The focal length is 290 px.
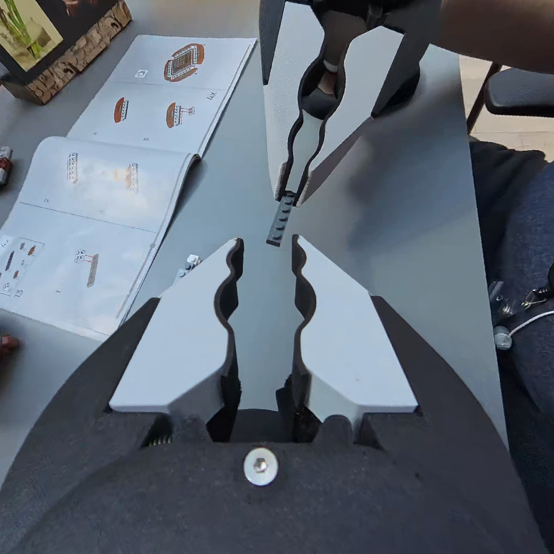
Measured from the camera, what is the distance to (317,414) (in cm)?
7.7

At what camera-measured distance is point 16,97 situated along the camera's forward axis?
36.4cm

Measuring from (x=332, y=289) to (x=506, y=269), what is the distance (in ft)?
0.739

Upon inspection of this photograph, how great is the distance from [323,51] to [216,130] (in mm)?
178

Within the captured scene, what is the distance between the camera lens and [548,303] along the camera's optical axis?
200 millimetres

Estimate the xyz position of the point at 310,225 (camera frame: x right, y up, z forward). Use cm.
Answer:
(2.9, 4.5, 24.6)

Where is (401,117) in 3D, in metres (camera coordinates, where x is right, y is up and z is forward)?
(0.122, 0.156, 0.279)

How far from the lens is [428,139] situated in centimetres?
26.5

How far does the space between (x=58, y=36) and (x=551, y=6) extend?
19.42 inches

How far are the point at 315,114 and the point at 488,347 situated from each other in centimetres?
25.3

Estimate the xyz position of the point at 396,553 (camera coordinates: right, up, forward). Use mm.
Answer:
(17, -39, 43)

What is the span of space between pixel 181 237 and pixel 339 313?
0.202 meters

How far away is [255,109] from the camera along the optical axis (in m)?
0.306

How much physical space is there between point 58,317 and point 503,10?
42.8cm

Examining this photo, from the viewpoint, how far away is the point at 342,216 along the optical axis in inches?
9.66

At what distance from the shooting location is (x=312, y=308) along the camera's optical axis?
9.5 centimetres

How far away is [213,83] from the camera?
0.329 m

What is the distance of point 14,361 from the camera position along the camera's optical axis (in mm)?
229
